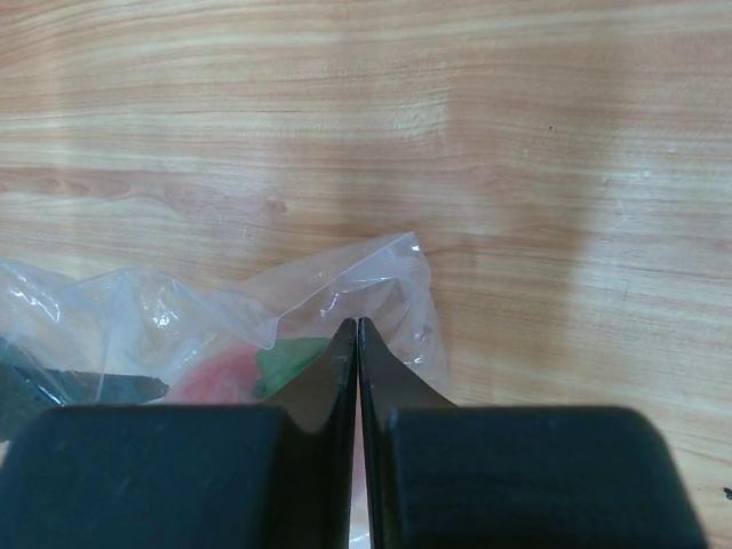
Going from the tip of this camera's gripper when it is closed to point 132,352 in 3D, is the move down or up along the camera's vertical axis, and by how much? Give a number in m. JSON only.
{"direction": "down", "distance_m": 0.020}

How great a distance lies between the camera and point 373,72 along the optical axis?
0.495 ft

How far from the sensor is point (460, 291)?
15.5 cm

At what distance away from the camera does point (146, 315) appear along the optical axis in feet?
0.698

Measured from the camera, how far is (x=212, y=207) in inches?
7.43

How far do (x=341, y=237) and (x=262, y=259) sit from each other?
38 mm

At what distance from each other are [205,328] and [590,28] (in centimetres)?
18.3

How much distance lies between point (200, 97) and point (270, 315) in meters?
0.093

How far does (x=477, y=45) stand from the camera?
0.137m

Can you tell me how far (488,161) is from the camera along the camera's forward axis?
143 mm

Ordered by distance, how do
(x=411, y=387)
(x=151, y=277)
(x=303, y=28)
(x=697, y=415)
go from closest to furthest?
(x=411, y=387) < (x=697, y=415) < (x=303, y=28) < (x=151, y=277)

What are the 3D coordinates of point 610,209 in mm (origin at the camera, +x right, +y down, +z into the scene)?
(75, -19, 132)

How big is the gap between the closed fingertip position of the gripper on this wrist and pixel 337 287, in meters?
0.026

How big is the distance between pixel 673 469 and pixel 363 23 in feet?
0.508

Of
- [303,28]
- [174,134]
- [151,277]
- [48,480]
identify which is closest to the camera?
[48,480]

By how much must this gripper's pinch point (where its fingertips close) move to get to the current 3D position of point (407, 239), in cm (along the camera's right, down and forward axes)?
(1.8, -3.2, 0.9)

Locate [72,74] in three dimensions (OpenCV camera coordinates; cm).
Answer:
(-13.4, -9.2, 20.4)

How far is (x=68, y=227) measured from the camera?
0.743 ft

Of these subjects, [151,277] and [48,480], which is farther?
[151,277]

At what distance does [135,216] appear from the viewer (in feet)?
0.679

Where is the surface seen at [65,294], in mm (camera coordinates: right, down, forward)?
(-158, 12, 234)

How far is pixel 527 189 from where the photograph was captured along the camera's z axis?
0.140 metres

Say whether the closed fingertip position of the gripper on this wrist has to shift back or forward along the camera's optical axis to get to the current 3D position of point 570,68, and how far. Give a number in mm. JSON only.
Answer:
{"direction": "back", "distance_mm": 20}

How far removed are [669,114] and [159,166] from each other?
0.624ft

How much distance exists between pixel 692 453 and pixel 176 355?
206 millimetres

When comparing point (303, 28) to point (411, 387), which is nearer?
point (411, 387)
